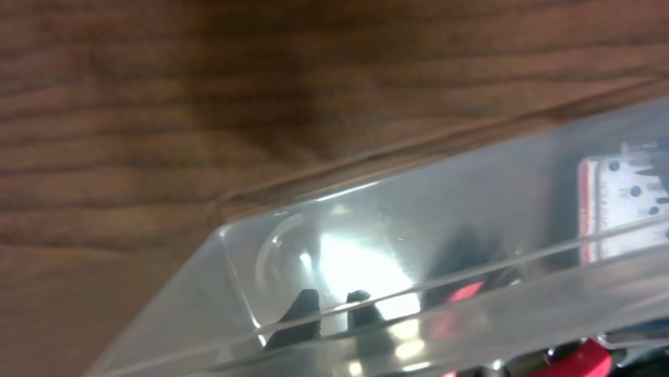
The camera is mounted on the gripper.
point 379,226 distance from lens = 144 mm.
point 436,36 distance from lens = 121 mm.
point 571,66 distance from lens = 126 mm.
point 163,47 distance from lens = 120 mm.
